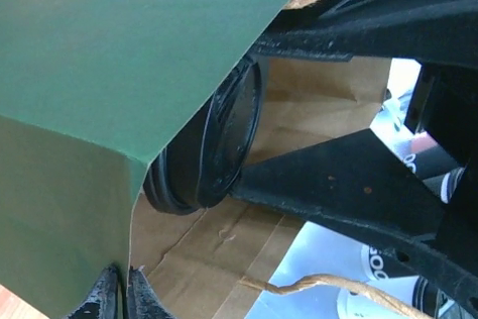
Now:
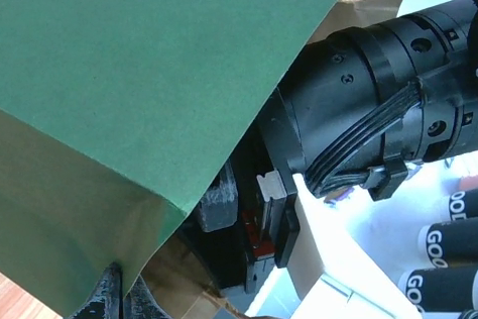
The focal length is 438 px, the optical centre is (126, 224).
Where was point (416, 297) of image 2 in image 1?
[379, 264]
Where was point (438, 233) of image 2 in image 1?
hidden
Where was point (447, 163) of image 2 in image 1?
[397, 127]
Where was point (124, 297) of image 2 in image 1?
on the gripper
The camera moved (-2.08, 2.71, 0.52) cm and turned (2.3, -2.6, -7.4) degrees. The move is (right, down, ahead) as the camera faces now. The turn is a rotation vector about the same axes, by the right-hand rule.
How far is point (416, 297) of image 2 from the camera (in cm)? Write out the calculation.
Match in image 1: (379, 264)
Lens distortion: too large to triangulate
Estimated depth ≈ 57.2 cm
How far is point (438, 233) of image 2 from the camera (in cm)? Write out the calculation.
Match in image 1: hidden, so can't triangulate
Estimated depth ≈ 61.9 cm
